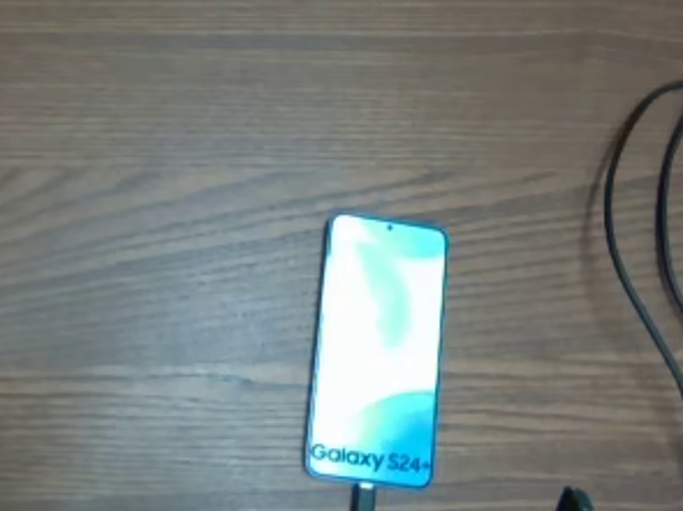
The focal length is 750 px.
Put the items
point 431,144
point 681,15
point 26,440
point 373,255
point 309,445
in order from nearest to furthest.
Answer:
point 26,440
point 309,445
point 373,255
point 431,144
point 681,15

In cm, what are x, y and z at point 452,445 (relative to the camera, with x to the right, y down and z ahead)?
(6.4, 11.4, 46.6)

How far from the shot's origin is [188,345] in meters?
0.431

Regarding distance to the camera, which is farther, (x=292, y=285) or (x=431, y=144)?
(x=431, y=144)

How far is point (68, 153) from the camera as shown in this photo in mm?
435

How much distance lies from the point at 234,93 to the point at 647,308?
0.298 metres

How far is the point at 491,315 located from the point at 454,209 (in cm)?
7.1

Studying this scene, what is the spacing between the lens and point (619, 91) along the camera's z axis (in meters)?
0.560

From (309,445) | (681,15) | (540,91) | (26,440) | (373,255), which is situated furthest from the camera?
(681,15)

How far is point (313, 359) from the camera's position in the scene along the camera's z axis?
1.469 ft

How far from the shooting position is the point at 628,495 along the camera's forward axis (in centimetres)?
49.2

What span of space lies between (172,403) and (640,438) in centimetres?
29.1

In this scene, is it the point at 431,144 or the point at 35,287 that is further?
the point at 431,144

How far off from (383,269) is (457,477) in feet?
0.429

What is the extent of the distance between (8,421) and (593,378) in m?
0.357

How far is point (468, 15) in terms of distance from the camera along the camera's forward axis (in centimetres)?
54.0

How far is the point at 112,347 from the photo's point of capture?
0.417 m

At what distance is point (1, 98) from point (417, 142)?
0.264 metres

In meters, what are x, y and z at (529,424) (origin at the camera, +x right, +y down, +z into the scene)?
(0.111, 0.103, 0.484)

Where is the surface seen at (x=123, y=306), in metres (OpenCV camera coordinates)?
(-0.127, 0.030, 0.425)

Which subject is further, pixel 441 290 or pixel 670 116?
pixel 670 116

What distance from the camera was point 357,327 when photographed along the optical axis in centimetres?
45.6

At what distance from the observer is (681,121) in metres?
0.568
